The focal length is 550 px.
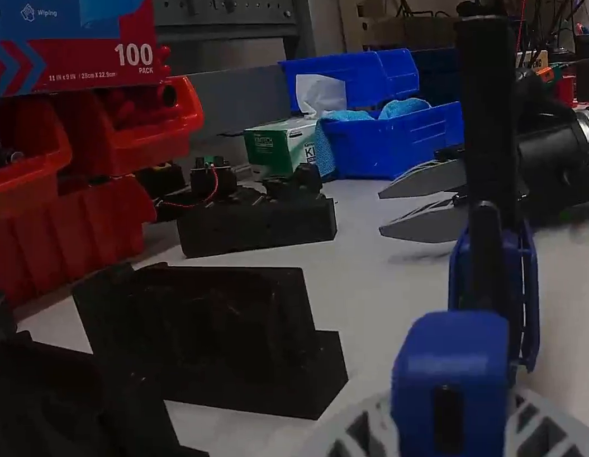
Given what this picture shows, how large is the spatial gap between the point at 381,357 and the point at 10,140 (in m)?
0.341

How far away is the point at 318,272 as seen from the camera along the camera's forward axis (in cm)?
41.1

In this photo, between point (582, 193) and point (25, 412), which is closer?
point (25, 412)

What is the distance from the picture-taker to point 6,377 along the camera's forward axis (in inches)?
7.90

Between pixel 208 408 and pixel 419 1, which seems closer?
pixel 208 408

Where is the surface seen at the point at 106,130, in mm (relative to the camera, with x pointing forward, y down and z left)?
(465, -77, 150)

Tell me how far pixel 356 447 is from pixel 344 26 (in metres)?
1.241

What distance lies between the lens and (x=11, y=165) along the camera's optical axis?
410 mm

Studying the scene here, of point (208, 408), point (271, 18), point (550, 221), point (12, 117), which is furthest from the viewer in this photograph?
point (271, 18)

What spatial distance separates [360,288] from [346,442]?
27.0cm

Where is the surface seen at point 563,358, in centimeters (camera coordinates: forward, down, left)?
(22.9, 6.1, -12.1)

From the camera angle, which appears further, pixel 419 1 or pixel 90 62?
pixel 419 1

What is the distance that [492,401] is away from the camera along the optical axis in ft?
0.321

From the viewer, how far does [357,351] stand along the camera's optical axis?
285mm

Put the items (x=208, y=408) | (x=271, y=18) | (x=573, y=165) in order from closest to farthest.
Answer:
1. (x=208, y=408)
2. (x=573, y=165)
3. (x=271, y=18)

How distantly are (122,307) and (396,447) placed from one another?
0.702 feet

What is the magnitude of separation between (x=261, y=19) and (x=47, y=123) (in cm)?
51.1

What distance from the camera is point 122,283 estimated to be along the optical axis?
28.6 cm

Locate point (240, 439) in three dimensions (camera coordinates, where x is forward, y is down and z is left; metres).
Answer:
(0.234, 0.088, 0.025)

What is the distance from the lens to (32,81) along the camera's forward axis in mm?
398

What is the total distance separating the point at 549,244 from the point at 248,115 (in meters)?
0.542

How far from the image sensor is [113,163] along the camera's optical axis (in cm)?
47.9

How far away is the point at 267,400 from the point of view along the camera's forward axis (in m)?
0.245
